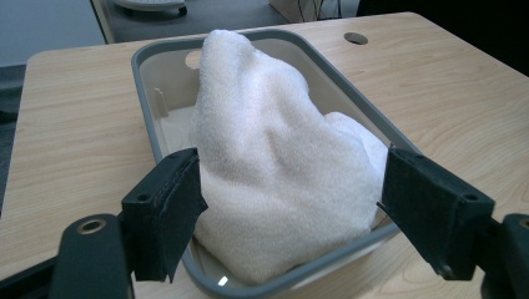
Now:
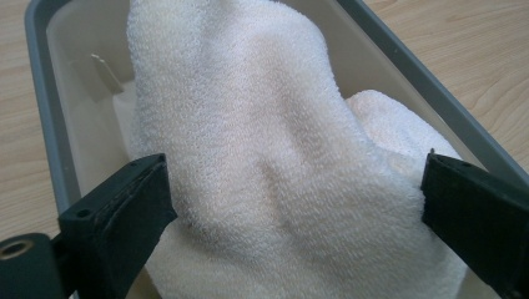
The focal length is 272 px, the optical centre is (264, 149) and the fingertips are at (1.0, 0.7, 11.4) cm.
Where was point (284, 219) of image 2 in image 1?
[278, 156]
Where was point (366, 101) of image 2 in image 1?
[331, 116]
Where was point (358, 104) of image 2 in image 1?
[327, 117]
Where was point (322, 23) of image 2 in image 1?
[305, 72]
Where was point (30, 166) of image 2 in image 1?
[99, 158]
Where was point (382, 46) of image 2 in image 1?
[342, 87]
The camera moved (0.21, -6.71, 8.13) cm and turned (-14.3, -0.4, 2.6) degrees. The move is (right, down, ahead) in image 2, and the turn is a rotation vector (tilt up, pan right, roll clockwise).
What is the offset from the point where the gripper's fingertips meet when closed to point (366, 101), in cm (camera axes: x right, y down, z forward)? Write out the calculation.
In image 1: (331, 116)
Lens distortion: small
Corrected for the turn = (331, 116) rotated by (14.3, 0.4, -2.6) degrees = (334, 40)
Parallax in y = 40 - 101 = -61 px
Pixels from centre = 40 - 149 = -109 px
Depth = (focal length × move down - pixels from centre × move ahead) / parallax = (272 × (-6.71) - (-109) × 8.13) / (-61) = (-1825.12 - (-886.17)) / (-61) = -938.95 / (-61) = 15.4 cm
Right of the camera = (x - centre x) × depth / focal length = (366 - 264) × 15.4 / 272 = 5.8 cm
Down from the camera = (y - centre y) × depth / focal length = (101 - 149) × 15.4 / 272 = -2.7 cm
From the fingertips = (right, down, depth) - fingertips = (5.8, -2.7, 15.4) - (1.0, 0.7, 11.4) = (4.8, -3.4, 4.0) cm
Between the fingers? no
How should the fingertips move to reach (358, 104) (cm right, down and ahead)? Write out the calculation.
In image 1: (327, 117)
Lens distortion: small
Corrected for the turn = (327, 117) rotated by (14.3, 0.4, -2.6) degrees = (330, 41)
Parallax in y = 41 - 104 = -63 px
Pixels from centre = 41 - 149 = -108 px
Depth = (focal length × move down - pixels from centre × move ahead) / parallax = (272 × (-6.71) - (-108) × 8.13) / (-63) = (-1825.12 - (-878.04)) / (-63) = -947.08 / (-63) = 15.0 cm
Right of the camera = (x - centre x) × depth / focal length = (358 - 264) × 15.0 / 272 = 5.2 cm
Down from the camera = (y - centre y) × depth / focal length = (104 - 149) × 15.0 / 272 = -2.5 cm
From the fingertips = (right, down, depth) - fingertips = (5.2, -2.5, 15.0) - (1.0, 0.7, 11.4) = (4.2, -3.2, 3.6) cm
Between the fingers? no
